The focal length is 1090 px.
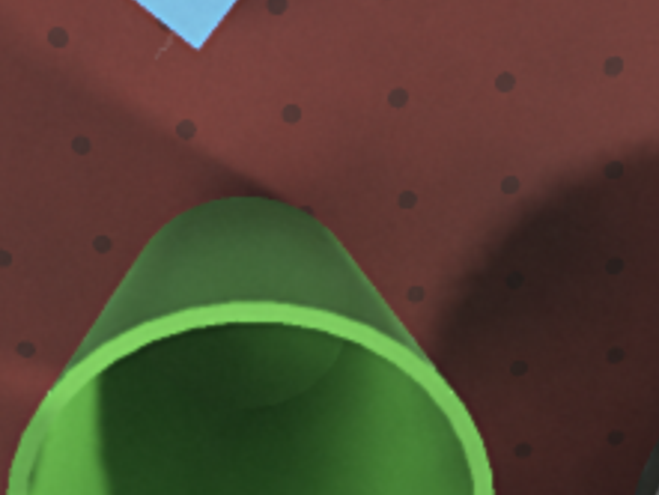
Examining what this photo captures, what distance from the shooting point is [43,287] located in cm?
25.2

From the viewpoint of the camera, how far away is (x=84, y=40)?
23.4 cm

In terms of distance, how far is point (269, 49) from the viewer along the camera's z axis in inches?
9.37

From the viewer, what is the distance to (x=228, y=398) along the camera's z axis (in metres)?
0.26

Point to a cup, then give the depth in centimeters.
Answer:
(251, 454), 24.7 centimeters

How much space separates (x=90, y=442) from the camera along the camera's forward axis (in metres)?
0.21

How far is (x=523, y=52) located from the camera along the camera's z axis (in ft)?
0.80
